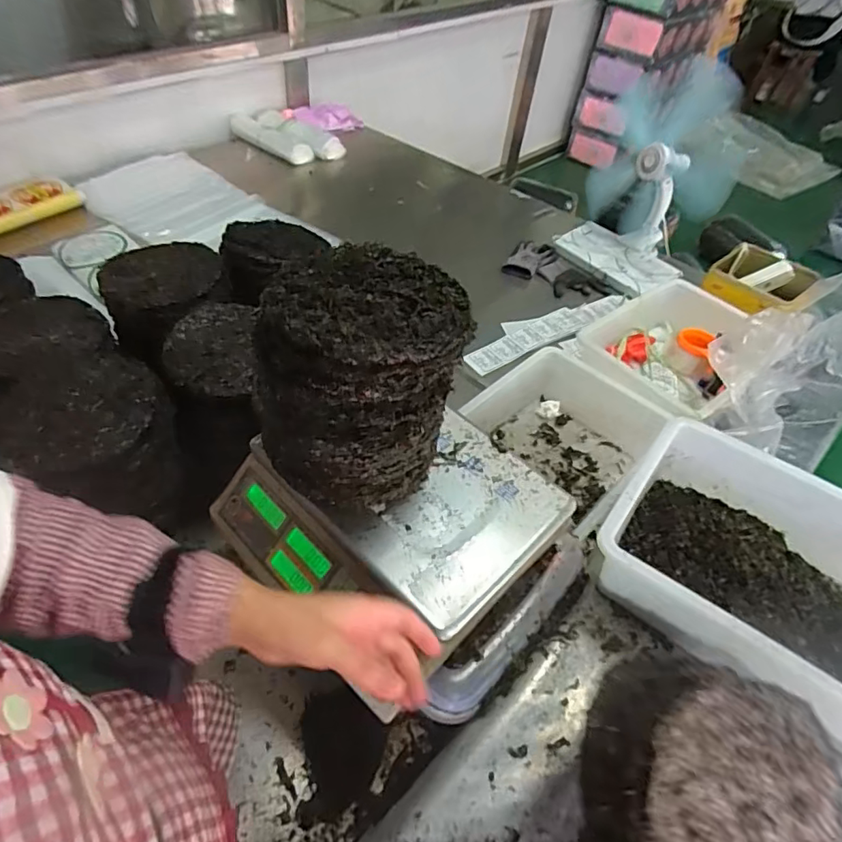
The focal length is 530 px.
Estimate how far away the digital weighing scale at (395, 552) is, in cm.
63.7
